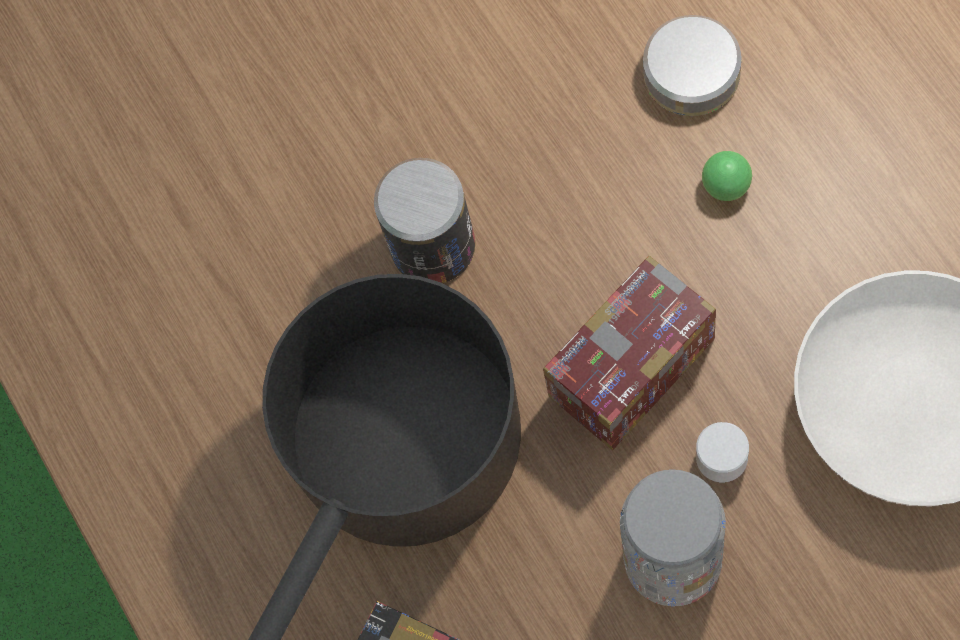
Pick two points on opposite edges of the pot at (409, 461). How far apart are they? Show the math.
Real size ≈ 19.4 cm
Endpoints: (276, 454), (514, 467)
Size in the image = √((514 − 276)² + (467 − 454)²) = 238 px
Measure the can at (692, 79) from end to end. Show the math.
Real size ≈ 8.9 cm
Endpoints: (692, 15), (692, 115)
Size in the image = 115 − 15 = 100 px
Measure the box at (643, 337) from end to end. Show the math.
Real size ≈ 14.2 cm
Endpoints: (572, 415), (689, 288)
Size in the image = √((689 − 572)² + (415 − 288)²) = 173 px
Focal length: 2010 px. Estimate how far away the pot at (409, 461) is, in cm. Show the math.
Depth = focal length × real size ÷ size in the image = 2010 × 19.4 ÷ 238 = 163.8 cm
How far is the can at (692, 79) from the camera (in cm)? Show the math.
Depth = focal length × real size ÷ size in the image = 2010 × 8.9 ÷ 100 = 178.9 cm
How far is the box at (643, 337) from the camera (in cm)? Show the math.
Depth = focal length × real size ÷ size in the image = 2010 × 14.2 ÷ 173 = 165.0 cm
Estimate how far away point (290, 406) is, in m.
1.673
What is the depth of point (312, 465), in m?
1.684
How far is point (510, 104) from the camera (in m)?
1.784
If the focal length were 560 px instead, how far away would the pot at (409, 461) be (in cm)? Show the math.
Depth = focal length × real size ÷ size in the image = 560 × 19.4 ÷ 238 = 45.6 cm
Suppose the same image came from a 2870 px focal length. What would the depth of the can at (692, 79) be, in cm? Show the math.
Depth = focal length × real size ÷ size in the image = 2870 × 8.9 ÷ 100 = 255.4 cm
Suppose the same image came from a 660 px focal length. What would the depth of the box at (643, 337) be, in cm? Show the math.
Depth = focal length × real size ÷ size in the image = 660 × 14.2 ÷ 173 = 54.2 cm
